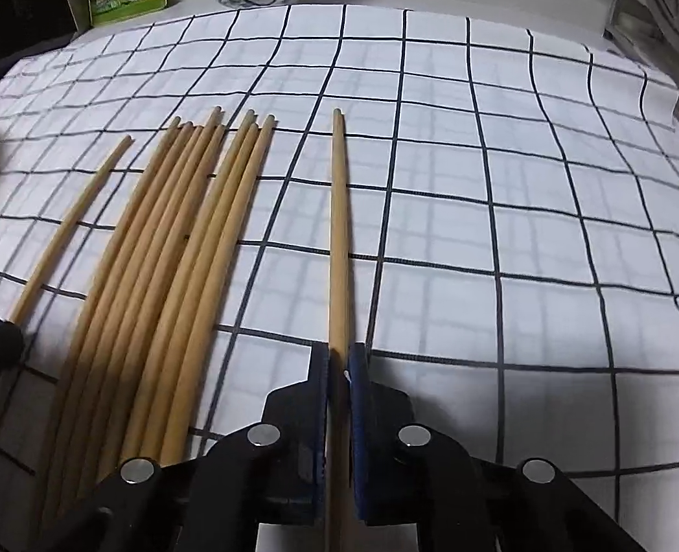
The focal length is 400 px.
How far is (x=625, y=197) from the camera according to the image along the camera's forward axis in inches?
6.72

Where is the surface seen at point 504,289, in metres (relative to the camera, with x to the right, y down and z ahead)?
(0.064, 0.005, 0.145)

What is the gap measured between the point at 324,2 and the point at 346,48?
14.2 cm

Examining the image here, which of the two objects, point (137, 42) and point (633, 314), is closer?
point (633, 314)

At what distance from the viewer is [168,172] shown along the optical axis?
0.19m

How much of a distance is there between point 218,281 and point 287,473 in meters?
0.09

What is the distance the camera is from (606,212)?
16.5 centimetres

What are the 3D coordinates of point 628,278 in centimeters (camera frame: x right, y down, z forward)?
(12.9, 0.2, 14.4)

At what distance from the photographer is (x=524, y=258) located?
15.3cm

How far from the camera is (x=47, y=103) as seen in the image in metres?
0.26

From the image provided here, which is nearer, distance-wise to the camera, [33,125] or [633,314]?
[633,314]

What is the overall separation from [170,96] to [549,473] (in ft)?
0.93

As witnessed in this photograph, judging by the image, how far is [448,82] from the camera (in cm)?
23.3

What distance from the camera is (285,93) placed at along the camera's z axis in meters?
0.23

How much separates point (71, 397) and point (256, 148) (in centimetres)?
14.5

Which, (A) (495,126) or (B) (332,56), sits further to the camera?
(B) (332,56)

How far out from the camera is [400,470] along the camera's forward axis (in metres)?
0.07

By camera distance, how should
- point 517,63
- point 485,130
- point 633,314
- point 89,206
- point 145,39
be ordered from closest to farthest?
point 633,314, point 89,206, point 485,130, point 517,63, point 145,39

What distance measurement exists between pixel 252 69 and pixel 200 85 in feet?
0.12

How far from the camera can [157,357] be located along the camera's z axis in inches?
5.07

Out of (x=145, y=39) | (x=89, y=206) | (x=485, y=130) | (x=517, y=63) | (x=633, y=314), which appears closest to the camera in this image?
(x=633, y=314)

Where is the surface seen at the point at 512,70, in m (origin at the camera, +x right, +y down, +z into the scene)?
(0.123, -0.144, 0.236)

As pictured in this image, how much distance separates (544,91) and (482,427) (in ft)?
0.76
